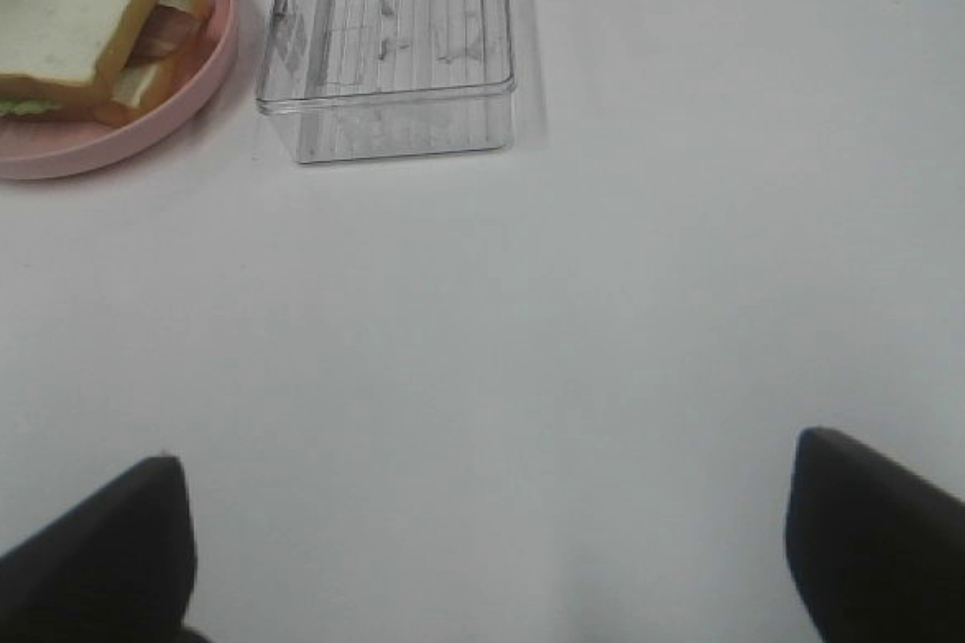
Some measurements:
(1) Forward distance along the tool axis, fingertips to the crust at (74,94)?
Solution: 35.2 centimetres
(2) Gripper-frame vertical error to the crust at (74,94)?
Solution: 1.1 centimetres up
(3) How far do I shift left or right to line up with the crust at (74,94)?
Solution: 20.6 centimetres to the left
